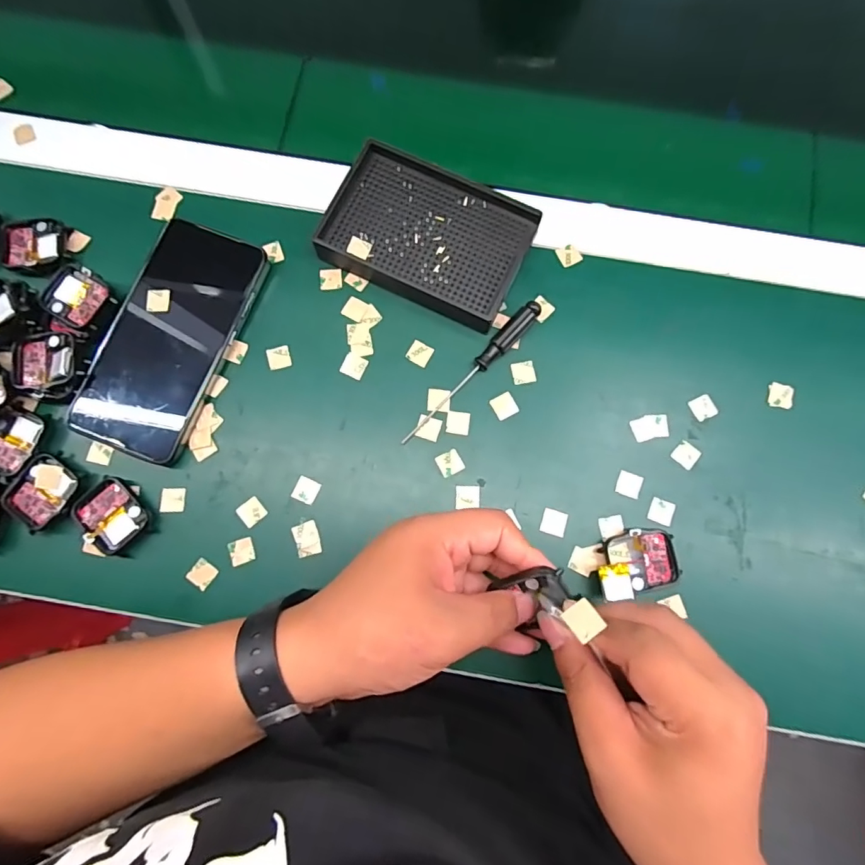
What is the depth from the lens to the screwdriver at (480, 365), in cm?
33.4
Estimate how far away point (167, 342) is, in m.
0.327
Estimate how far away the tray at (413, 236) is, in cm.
34.8
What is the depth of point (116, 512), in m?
0.309
